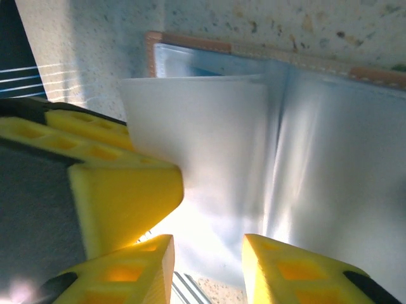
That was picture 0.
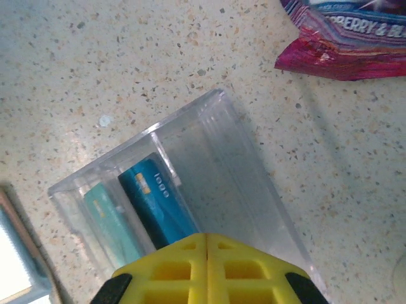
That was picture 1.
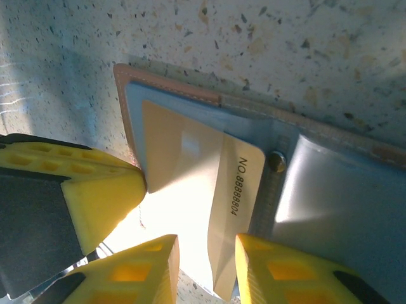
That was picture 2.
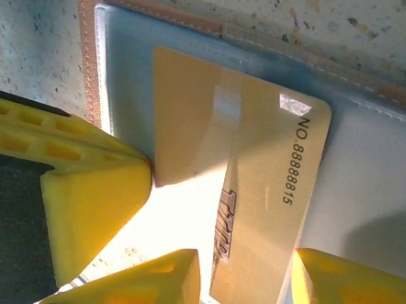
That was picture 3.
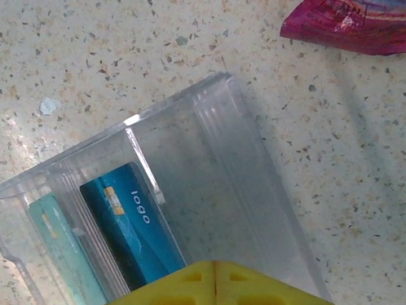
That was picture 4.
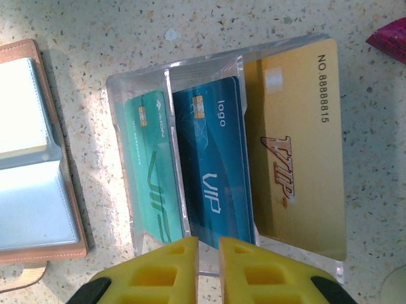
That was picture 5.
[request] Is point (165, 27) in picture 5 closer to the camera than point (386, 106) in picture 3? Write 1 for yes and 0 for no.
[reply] 0
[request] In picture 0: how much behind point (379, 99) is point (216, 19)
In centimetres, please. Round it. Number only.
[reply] 3
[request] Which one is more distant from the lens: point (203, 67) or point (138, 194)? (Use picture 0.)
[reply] point (203, 67)
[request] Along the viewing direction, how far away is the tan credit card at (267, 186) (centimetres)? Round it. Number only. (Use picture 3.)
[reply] 10
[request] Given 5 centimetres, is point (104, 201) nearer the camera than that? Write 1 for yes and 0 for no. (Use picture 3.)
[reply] 0
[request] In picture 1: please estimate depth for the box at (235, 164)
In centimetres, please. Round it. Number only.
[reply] 16
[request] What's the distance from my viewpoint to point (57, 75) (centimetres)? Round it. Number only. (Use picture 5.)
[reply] 18
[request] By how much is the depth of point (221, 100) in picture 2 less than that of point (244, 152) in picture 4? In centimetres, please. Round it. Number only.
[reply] 7
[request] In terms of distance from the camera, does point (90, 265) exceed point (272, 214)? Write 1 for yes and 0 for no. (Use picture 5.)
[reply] 1
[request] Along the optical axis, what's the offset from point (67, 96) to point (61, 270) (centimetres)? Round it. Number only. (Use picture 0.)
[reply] -28
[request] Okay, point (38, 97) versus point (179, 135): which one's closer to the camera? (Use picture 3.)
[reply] point (179, 135)
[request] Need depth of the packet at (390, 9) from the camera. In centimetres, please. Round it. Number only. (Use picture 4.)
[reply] 11
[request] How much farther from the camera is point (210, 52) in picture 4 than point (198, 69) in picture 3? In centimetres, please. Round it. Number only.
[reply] 5
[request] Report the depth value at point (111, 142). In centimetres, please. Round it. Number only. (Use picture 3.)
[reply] 12
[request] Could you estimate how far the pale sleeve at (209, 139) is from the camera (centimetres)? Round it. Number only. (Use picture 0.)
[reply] 9
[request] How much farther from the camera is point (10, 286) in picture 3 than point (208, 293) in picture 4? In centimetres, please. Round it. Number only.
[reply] 3
